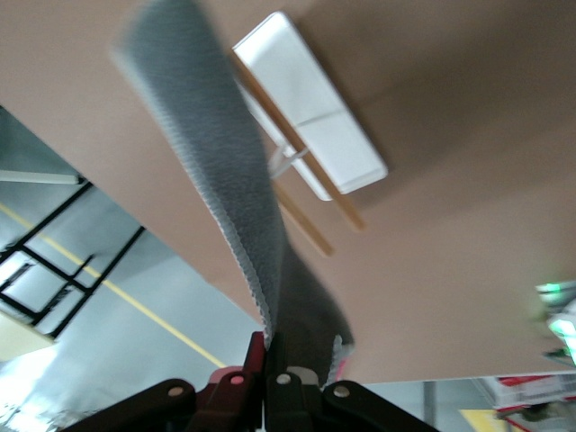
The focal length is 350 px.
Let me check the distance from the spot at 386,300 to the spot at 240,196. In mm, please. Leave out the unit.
564

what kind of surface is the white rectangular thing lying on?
a plain brown tabletop

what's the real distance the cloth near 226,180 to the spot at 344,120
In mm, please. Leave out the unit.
323

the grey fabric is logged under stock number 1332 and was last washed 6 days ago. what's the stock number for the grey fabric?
stock number 1332

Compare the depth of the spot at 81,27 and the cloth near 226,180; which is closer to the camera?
cloth near 226,180

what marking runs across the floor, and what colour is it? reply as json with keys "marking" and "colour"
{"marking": "line", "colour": "yellow"}

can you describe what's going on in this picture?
a dark gripper with some red parts is holding a piece of grey fabric over a brown table. behind the fabric there's a white rectangular object and some wooden sticks. a grey floor and a black metal frame show off to the left, with some clutter at the right edge.

